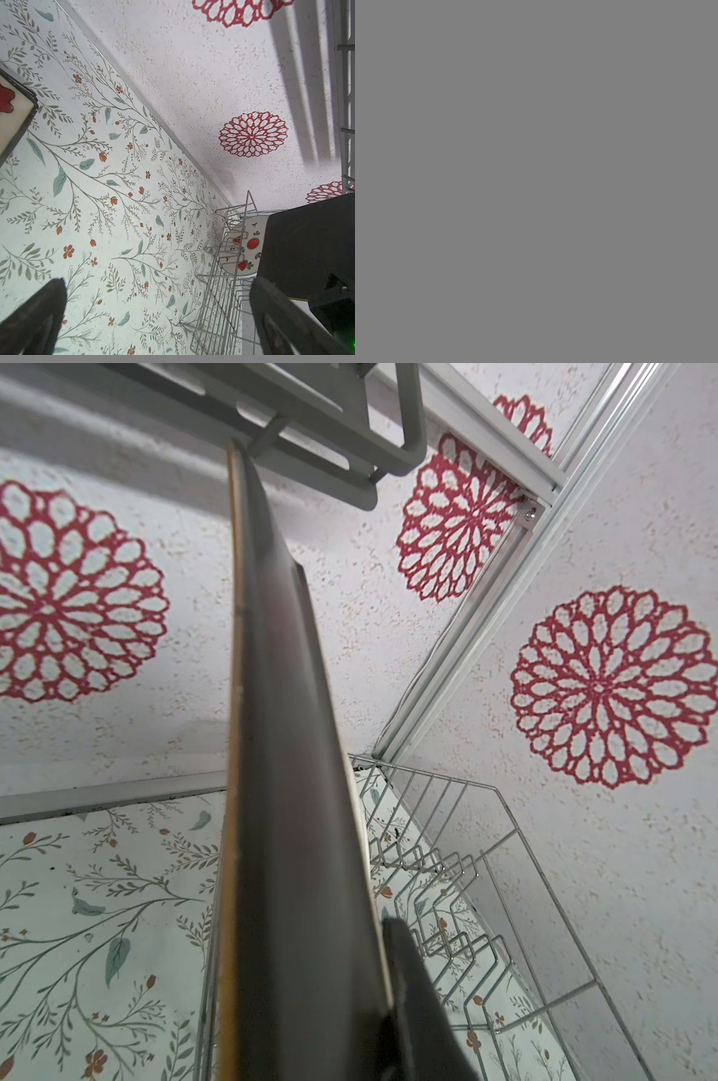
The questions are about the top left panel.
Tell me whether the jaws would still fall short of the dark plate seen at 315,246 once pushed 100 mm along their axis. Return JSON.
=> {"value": true}
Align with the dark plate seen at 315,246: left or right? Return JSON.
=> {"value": "right"}
